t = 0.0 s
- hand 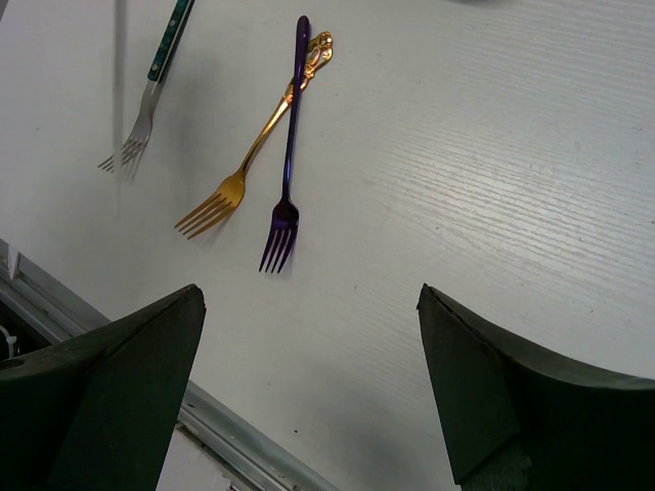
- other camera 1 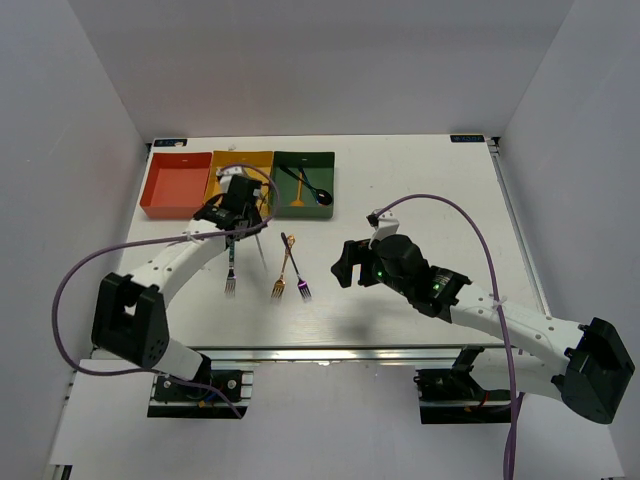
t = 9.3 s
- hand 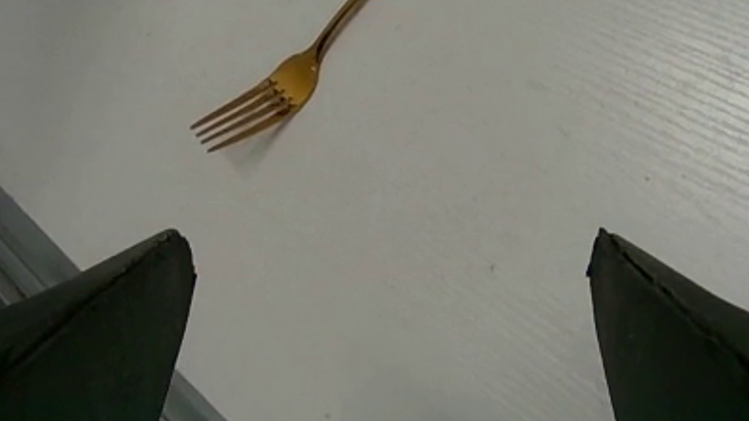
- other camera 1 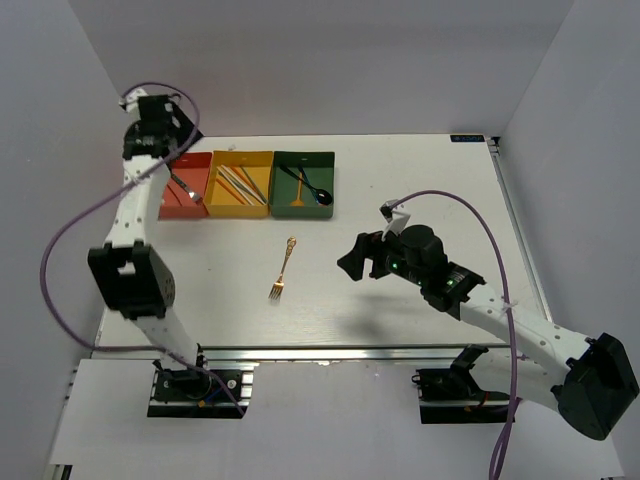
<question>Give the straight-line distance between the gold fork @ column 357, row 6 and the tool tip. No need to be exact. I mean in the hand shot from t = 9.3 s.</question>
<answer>238 mm</answer>
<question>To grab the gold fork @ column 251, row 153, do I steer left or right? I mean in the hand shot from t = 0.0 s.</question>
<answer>left</answer>
